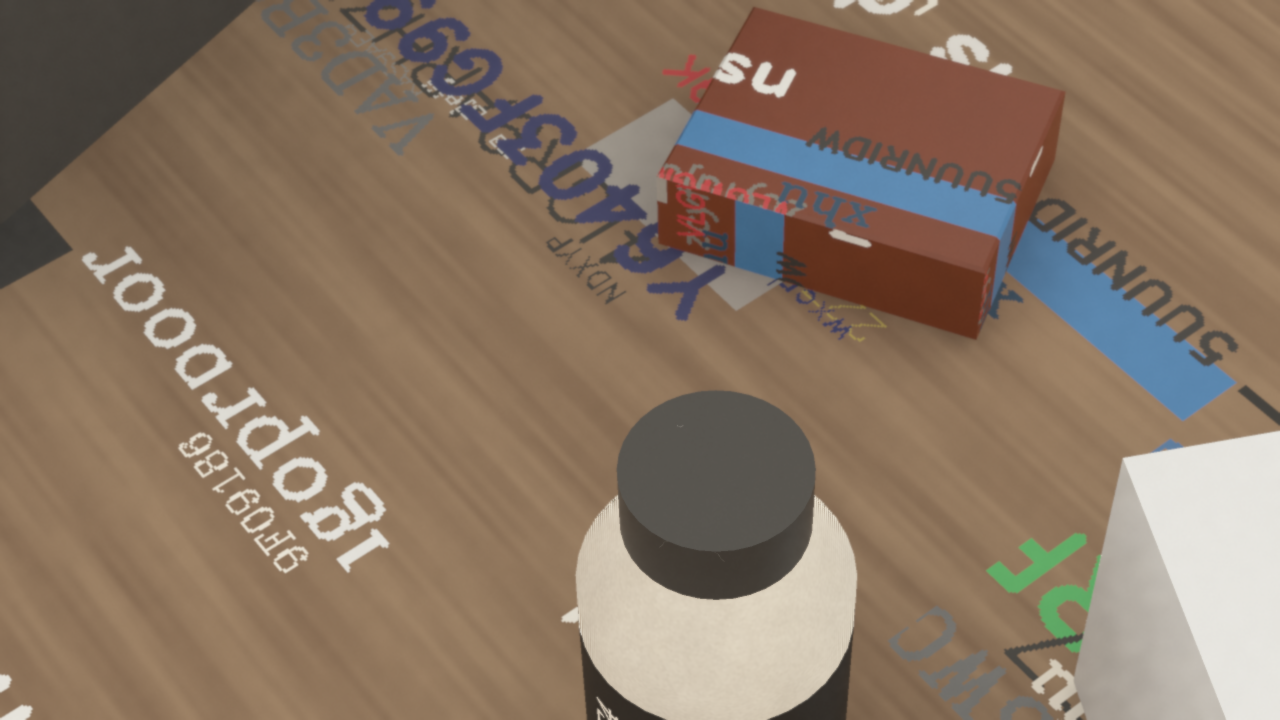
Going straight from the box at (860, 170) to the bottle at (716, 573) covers 0.160 meters.
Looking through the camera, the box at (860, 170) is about 0.496 meters away.
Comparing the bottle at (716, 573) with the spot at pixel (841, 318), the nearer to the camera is the bottle at (716, 573).
